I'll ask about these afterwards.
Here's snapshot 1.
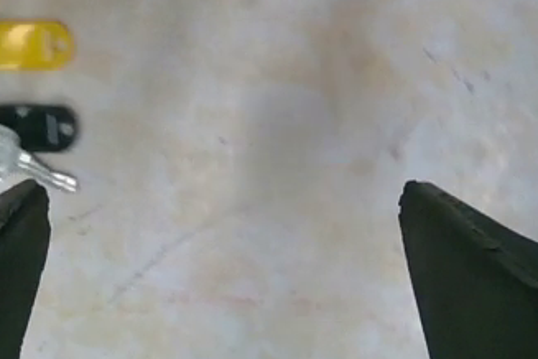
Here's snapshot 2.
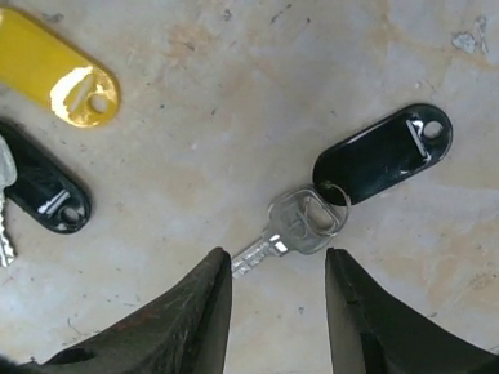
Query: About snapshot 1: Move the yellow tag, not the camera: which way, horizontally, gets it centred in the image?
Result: right
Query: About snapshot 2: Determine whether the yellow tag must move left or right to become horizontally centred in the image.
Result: right
